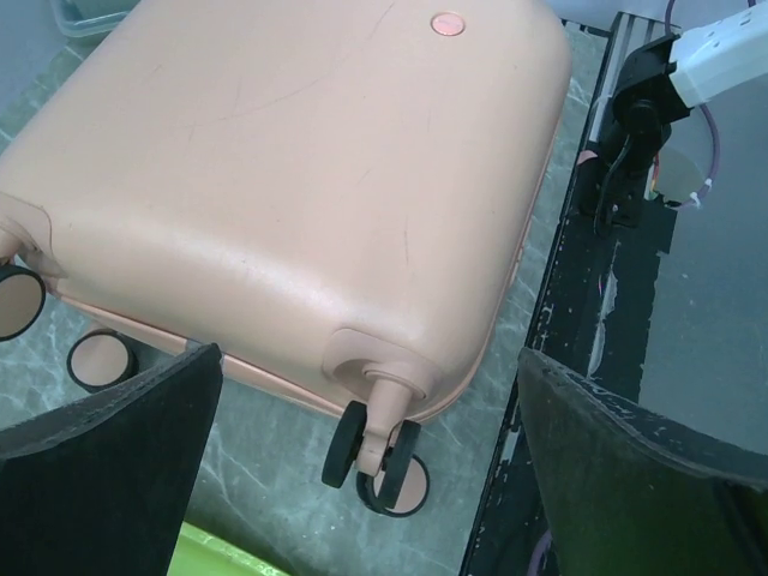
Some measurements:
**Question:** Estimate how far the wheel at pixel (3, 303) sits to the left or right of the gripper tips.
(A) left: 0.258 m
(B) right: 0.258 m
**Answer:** (A)

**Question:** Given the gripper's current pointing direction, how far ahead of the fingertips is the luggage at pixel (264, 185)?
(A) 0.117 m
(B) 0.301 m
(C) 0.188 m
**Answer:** (C)

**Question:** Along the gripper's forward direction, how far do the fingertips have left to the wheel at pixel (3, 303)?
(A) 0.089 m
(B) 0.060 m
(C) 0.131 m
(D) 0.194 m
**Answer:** (C)

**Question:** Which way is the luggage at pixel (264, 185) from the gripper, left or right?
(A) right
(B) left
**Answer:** (B)

